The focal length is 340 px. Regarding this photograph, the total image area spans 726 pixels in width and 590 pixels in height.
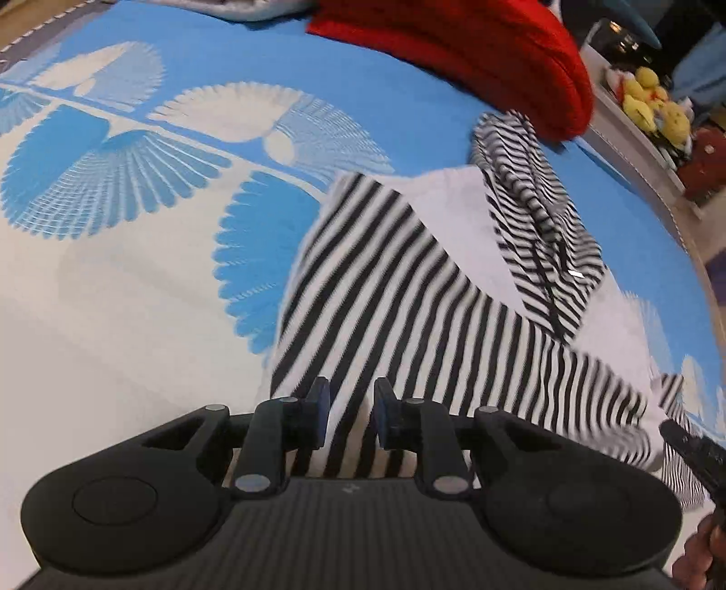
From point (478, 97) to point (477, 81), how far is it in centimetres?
3.9

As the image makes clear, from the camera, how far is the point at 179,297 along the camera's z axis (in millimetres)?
204

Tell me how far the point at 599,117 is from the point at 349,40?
0.919 metres

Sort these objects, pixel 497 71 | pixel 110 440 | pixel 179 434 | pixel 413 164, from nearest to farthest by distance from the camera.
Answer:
pixel 179 434
pixel 110 440
pixel 413 164
pixel 497 71

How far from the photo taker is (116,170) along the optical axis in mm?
226

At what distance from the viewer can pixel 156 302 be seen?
196 millimetres

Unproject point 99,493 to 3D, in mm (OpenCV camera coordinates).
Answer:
(-51, 37, 45)

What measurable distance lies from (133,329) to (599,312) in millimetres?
471

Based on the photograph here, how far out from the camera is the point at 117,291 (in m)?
0.189

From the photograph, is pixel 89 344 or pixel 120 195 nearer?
pixel 89 344

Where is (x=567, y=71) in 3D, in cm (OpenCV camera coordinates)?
(36.7, -40.4, 38.6)

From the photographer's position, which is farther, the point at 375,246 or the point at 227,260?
the point at 375,246

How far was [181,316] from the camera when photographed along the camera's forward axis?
7.83 inches

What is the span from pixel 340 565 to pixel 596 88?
1296 mm

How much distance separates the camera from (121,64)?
0.289 meters

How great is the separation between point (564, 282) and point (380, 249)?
23.2cm

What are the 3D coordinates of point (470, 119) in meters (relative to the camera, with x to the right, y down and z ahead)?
(0.186, -0.297, 0.457)

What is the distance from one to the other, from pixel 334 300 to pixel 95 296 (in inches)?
6.76

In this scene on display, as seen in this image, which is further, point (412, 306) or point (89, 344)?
point (412, 306)

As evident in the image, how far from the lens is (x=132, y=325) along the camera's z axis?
0.184 m

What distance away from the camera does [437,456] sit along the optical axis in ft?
0.233

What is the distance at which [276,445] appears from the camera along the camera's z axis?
7.6cm

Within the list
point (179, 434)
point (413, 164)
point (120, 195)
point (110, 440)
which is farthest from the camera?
point (413, 164)
